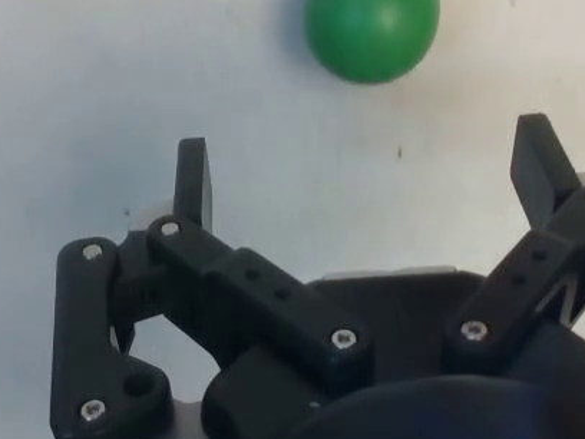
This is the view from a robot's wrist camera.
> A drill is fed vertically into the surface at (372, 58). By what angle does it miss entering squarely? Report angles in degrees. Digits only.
22
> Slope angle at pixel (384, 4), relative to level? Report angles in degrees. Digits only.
26
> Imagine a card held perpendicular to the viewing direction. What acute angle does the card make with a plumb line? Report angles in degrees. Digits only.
53
